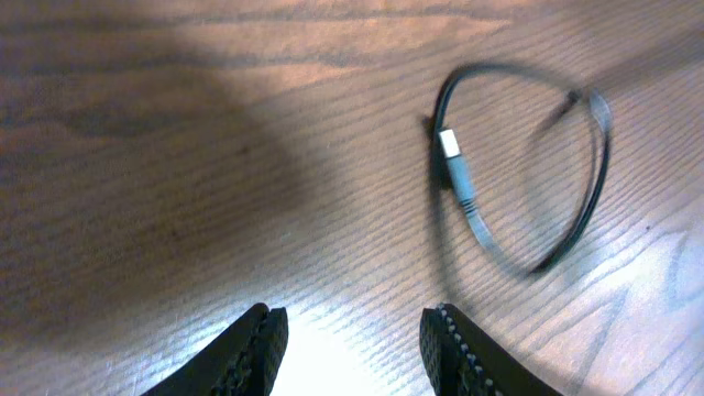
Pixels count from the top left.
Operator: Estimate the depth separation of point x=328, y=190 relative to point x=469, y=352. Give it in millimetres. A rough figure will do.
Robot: Approx. 80 millimeters
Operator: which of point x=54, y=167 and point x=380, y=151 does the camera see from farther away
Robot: Point x=380, y=151
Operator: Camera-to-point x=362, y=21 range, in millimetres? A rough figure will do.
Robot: Approx. 156 millimeters
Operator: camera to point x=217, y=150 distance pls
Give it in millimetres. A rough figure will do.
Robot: Approx. 129 millimeters
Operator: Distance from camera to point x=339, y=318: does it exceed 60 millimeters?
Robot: Yes
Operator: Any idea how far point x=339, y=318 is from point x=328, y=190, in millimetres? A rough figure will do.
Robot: Approx. 52 millimeters
